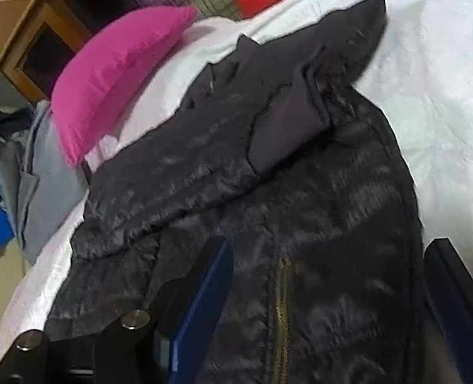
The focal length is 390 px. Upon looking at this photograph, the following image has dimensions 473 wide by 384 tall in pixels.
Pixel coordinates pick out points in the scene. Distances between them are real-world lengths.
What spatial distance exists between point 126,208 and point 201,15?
90.5 cm

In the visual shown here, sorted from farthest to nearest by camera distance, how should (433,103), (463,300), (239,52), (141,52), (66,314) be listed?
(141,52), (239,52), (66,314), (433,103), (463,300)

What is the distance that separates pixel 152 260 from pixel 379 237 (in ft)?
0.850

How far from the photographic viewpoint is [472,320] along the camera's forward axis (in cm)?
7.3

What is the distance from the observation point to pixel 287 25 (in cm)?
60.0

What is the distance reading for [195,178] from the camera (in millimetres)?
370

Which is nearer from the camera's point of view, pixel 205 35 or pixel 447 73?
pixel 447 73

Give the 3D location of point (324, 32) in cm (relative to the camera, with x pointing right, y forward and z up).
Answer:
(9.3, 39.4, 17.7)

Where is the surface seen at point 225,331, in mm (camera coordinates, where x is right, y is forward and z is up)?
(-12, 266, -100)

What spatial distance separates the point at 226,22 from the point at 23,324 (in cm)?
80.2

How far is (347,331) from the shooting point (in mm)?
181

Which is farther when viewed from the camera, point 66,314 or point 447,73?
point 66,314

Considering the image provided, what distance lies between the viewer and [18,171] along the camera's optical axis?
0.968m

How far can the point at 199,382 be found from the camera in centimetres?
24.8

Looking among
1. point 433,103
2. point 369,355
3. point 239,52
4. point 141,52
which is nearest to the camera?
point 369,355

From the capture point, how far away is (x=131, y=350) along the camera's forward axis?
0.076 m

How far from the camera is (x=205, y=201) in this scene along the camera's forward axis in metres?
0.355

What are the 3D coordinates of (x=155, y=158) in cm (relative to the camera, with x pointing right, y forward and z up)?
(-9.9, 46.7, 4.0)

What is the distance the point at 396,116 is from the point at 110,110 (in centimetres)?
62.8

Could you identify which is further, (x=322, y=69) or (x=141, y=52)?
(x=141, y=52)

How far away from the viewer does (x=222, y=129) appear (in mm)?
373

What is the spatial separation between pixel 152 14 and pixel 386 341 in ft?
2.513

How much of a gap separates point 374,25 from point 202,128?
215mm
